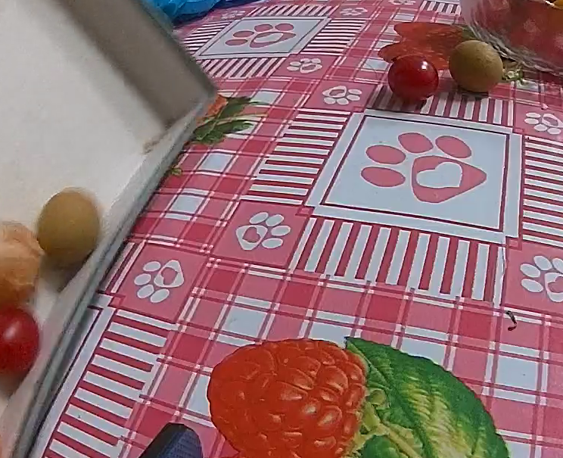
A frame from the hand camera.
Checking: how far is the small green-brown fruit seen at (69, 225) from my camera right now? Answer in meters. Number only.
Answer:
0.155
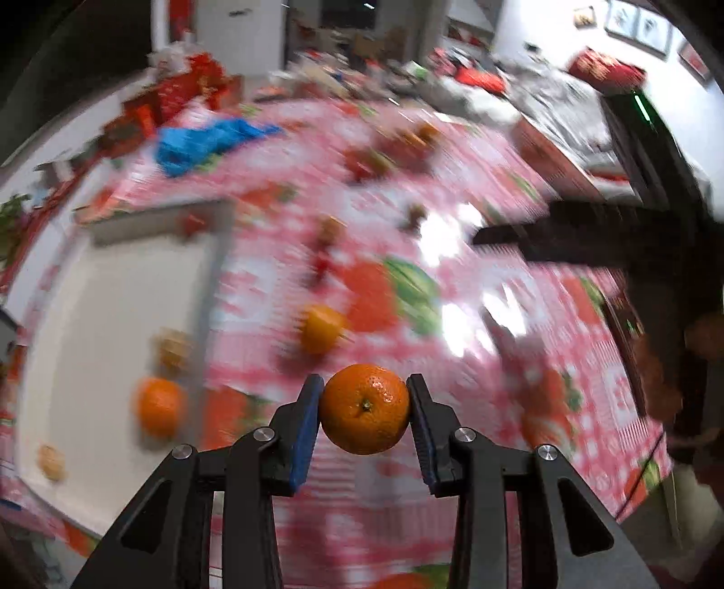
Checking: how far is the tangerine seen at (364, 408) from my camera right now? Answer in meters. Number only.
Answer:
0.092
